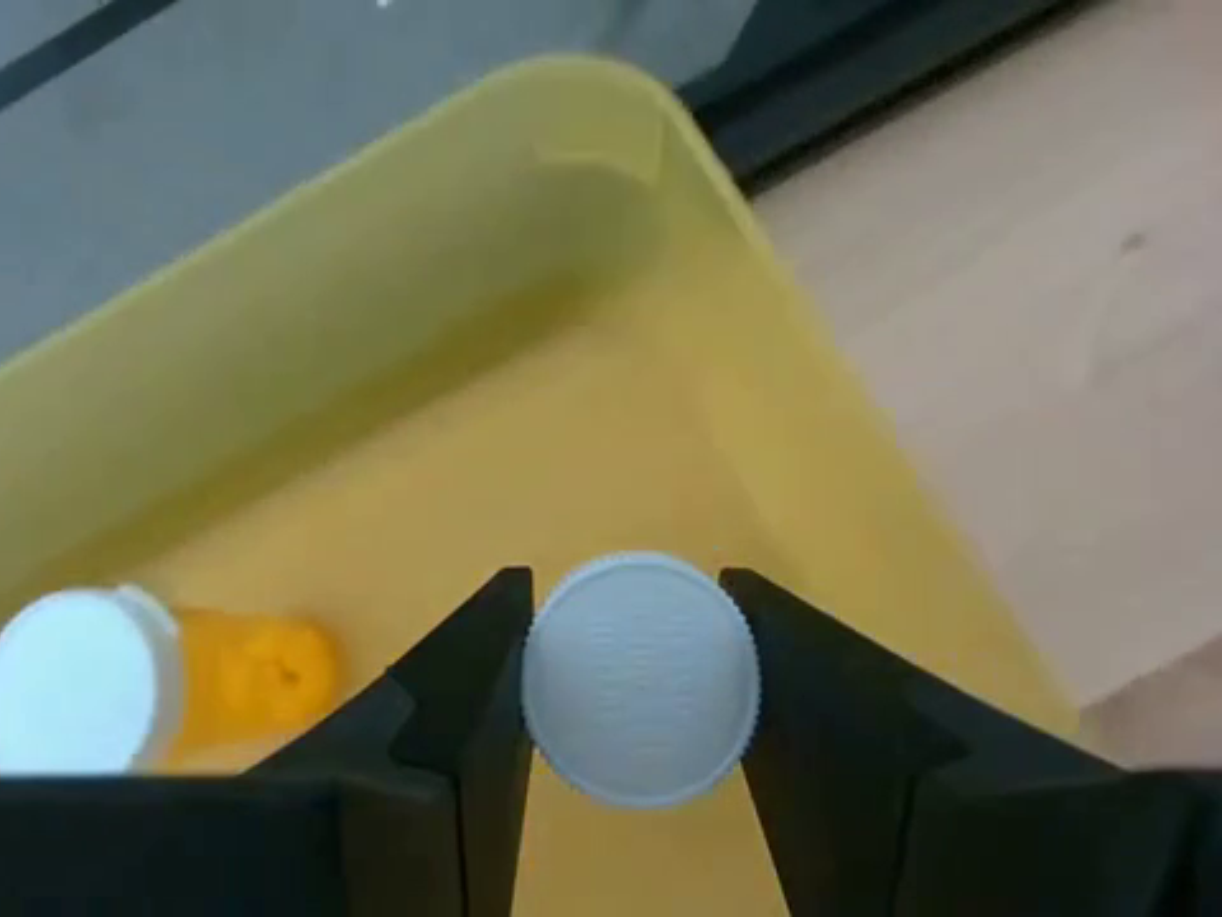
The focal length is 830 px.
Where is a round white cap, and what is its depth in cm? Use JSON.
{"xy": [642, 661], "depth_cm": 8.8}
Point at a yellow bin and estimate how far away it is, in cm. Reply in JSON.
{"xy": [479, 370], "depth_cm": 16.4}
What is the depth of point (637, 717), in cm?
8.7
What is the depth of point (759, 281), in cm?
10.2
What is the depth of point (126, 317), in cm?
10.4
